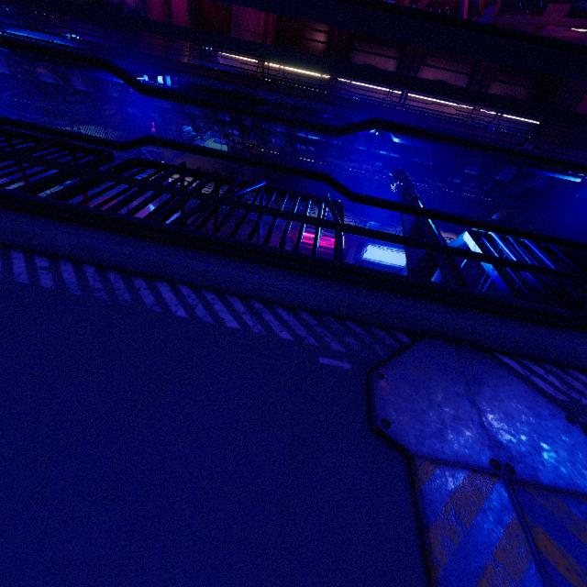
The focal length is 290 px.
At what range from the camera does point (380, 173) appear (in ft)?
77.4

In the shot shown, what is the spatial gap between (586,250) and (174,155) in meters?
33.6

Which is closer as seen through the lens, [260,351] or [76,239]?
[260,351]

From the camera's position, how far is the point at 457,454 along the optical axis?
1.24m

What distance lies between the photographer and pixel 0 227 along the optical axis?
179 centimetres

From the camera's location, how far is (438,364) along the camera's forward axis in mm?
1623

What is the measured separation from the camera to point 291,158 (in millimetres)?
24000

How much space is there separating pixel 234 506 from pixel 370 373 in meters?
0.84

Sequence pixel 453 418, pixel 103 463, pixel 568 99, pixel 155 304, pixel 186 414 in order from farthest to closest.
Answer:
1. pixel 568 99
2. pixel 155 304
3. pixel 453 418
4. pixel 186 414
5. pixel 103 463

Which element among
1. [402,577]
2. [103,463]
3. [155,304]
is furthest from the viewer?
[155,304]

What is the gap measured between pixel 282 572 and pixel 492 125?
90.8ft

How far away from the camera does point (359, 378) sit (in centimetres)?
150

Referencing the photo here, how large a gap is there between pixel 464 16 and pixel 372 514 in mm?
20684

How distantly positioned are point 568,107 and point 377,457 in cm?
2693

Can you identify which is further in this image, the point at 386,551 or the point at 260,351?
the point at 260,351

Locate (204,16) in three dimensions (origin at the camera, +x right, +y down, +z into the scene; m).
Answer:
(-9.02, -28.27, 29.91)

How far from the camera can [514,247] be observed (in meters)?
3.87

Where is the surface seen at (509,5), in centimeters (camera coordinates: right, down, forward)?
(893, -1189, 1214)

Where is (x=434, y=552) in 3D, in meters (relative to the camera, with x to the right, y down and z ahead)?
(0.47, 0.86, 0.97)

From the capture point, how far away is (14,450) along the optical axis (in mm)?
1015

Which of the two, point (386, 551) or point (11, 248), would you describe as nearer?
point (386, 551)

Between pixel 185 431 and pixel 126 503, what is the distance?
27cm

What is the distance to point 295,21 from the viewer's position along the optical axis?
19.6m
